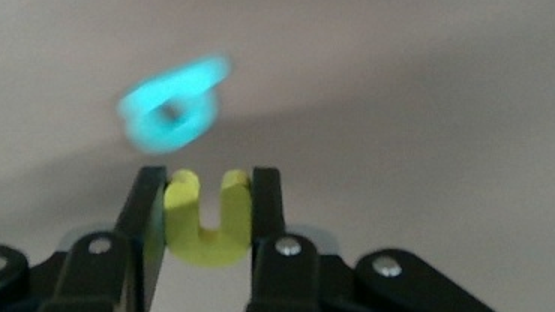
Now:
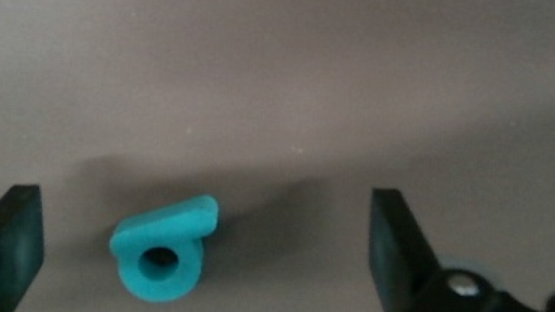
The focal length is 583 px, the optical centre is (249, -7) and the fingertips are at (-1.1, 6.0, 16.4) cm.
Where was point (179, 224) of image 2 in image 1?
[191, 78]
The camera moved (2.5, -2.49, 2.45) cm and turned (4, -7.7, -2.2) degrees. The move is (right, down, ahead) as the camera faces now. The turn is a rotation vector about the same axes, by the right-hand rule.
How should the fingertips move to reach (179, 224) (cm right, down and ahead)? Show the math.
In image 1: (191, 78)
Lens distortion: small
Corrected for the turn = (191, 78) rotated by (-4, 7.7, 2.2) degrees = (265, 119)
Disparity in y = 119 − 224 = -105 px
Pixels from centre = 119 − (-7) = 126 px
Depth = (focal length × move down − pixels from centre × move ahead) / disparity = (583 × (-2.49) − 126 × 2.45) / (-105) = (-1451.67 − 308.7) / (-105) = -1760.37 / (-105) = 16.8 cm
Right of the camera = (x − centre x) × depth / focal length = (179 − 249) × 16.8 / 583 = -2.0 cm
Down from the camera = (y − centre y) × depth / focal length = (224 − (-7)) × 16.8 / 583 = 6.7 cm
From the fingertips = (right, down, depth) − fingertips = (-2.0, 6.7, 16.8) − (-1.1, 6.0, 16.4) = (-0.9, 0.7, 0.4) cm
Between the fingers? yes
